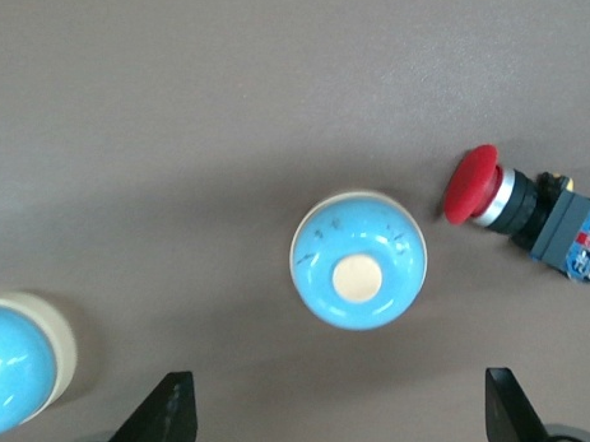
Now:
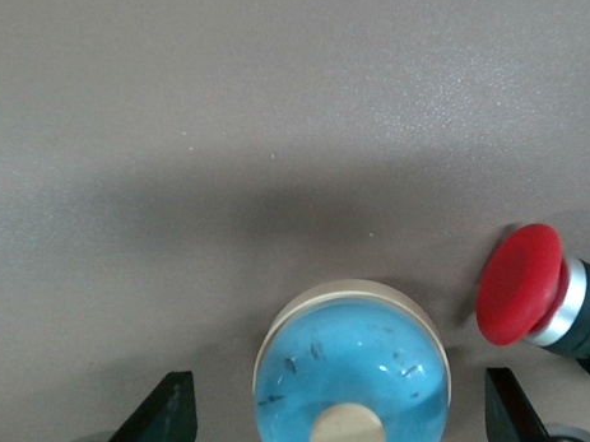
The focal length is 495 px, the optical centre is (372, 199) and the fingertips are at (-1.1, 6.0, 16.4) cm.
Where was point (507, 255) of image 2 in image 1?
[463, 167]
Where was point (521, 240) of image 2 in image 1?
[473, 155]
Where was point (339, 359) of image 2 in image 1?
[351, 228]
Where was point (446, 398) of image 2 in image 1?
[423, 263]
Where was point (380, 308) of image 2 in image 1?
[378, 202]
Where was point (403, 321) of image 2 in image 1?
[393, 209]
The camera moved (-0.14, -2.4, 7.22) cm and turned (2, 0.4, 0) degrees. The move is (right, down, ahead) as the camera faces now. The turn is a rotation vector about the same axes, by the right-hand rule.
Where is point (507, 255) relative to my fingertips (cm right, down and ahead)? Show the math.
Same point in image 1: (463, 167)
Lens distortion: small
Corrected for the turn = (463, 167) rotated by (-2, -0.4, 0) degrees = (459, 184)
Shift in y = 184 - 255 = -71 px
Pixels from centre = 184 - 199 = -15 px
Depth = (focal length * move down - pixels from centre * move ahead) / shift = (495 * (-2.4) - (-15) * 7.22) / (-71) = (-1188 - (-108.3)) / (-71) = -1079.7 / (-71) = 15.2 cm
Right of the camera = (x - centre x) * depth / focal length = (507 - 372) * 15.2 / 495 = 4.1 cm
Down from the camera = (y - centre y) * depth / focal length = (255 - 199) * 15.2 / 495 = 1.7 cm
From the fingertips = (right, down, depth) - fingertips = (4.1, 1.7, 15.2) - (-1.1, 6.0, 16.4) = (5.2, -4.3, -1.2) cm
Between the fingers? no
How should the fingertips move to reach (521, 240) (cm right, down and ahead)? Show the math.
Same point in image 1: (473, 155)
Lens distortion: small
Corrected for the turn = (473, 155) rotated by (-2, -0.4, 0) degrees = (469, 172)
Shift in y = 172 - 240 = -68 px
Pixels from centre = 172 - 199 = -27 px
Depth = (focal length * move down - pixels from centre * move ahead) / shift = (495 * (-2.4) - (-27) * 7.22) / (-68) = (-1188 - (-194.94)) / (-68) = -993.06 / (-68) = 14.6 cm
Right of the camera = (x - centre x) * depth / focal length = (521 - 372) * 14.6 / 495 = 4.4 cm
Down from the camera = (y - centre y) * depth / focal length = (240 - 199) * 14.6 / 495 = 1.2 cm
From the fingertips = (right, down, depth) - fingertips = (4.4, 1.2, 14.6) - (-1.1, 6.0, 16.4) = (5.5, -4.8, -1.8) cm
Between the fingers? no
